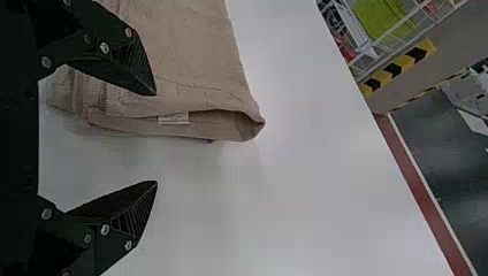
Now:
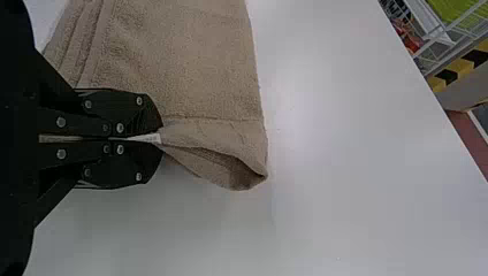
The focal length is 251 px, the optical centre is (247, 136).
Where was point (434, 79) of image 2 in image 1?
[363, 86]
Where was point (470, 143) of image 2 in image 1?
[389, 141]
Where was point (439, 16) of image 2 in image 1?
[367, 33]
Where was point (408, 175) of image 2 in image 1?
[344, 149]
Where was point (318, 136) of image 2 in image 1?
[283, 118]
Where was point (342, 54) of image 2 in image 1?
[298, 58]
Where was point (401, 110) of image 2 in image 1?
[339, 104]
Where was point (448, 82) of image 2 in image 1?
[373, 89]
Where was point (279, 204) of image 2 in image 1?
[259, 163]
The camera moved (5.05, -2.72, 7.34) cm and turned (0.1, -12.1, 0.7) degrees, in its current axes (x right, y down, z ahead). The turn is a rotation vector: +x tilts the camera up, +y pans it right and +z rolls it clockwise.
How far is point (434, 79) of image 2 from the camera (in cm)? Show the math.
Same point in image 1: (363, 86)
Lens distortion: small
With the camera's turn undone = (363, 86) rotated by (-0.1, 12.1, -0.7) degrees = (435, 78)
Parallax in x = 435 - 434 = 1 px, too small to triangulate
Depth by eye ≈ 189.4 cm
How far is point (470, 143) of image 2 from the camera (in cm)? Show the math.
Same point in image 1: (389, 141)
Lens distortion: small
With the camera's turn undone = (389, 141) rotated by (-0.1, 12.1, -0.7) degrees = (470, 140)
Parallax in y = 140 - 143 = -3 px, too small to triangulate
Depth by eye ≈ 218.8 cm
